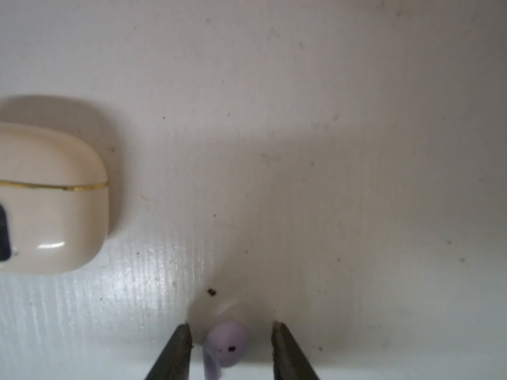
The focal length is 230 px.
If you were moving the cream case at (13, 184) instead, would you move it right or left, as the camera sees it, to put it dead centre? right
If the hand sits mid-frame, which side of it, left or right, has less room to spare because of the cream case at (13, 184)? left
